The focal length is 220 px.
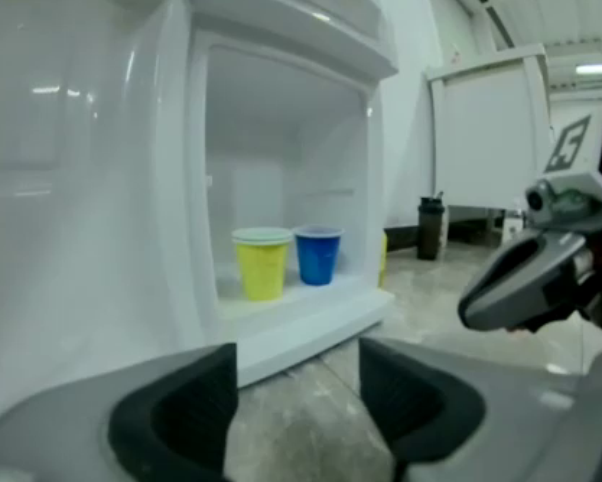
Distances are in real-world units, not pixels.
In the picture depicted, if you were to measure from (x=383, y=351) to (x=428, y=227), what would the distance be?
744 mm

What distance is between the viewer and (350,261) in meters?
0.356

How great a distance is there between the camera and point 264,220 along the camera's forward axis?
0.395 m

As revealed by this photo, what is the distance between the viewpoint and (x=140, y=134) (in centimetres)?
11.7

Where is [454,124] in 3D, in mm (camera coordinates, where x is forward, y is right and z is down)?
(794, 691, -515)

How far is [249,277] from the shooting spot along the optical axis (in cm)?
25.2

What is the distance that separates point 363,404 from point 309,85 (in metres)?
0.404

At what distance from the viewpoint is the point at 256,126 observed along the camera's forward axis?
358mm

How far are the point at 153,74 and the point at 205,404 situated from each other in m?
0.194

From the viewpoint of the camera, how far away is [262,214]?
39.0cm

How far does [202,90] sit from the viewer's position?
0.165m

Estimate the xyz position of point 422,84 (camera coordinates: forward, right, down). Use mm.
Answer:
(810, 574, -726)

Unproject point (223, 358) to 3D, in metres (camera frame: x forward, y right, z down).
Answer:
(0.075, -0.029, 0.045)

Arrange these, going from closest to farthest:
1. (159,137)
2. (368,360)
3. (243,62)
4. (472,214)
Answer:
1. (368,360)
2. (159,137)
3. (243,62)
4. (472,214)

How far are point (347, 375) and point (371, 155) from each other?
1.001 feet

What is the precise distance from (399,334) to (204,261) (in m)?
0.302

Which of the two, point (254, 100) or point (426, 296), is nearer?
point (254, 100)

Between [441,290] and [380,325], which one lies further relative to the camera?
[441,290]

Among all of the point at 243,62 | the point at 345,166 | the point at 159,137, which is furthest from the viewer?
the point at 345,166

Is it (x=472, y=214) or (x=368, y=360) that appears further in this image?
(x=472, y=214)

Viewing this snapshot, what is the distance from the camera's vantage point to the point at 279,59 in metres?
0.209

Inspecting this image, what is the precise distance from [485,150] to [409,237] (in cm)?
49.8

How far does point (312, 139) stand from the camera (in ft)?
1.260
